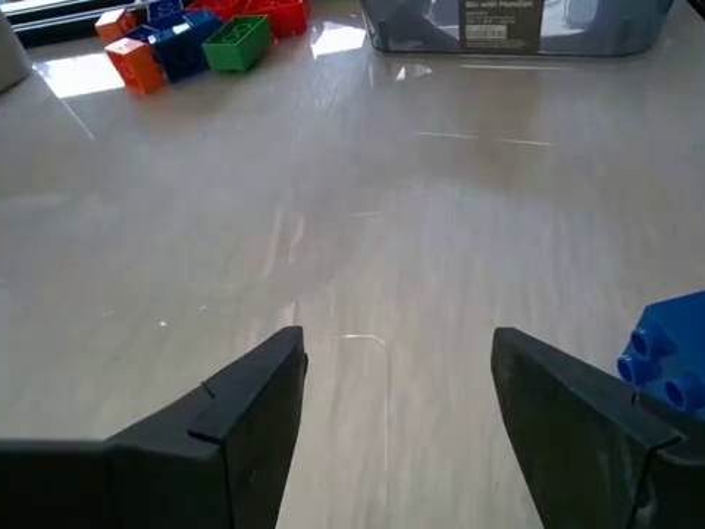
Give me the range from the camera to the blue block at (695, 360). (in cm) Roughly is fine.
12cm.
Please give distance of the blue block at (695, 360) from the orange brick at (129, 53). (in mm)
373mm.
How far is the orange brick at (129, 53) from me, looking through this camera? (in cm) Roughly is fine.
34cm.
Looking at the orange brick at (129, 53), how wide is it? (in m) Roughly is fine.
0.03m.
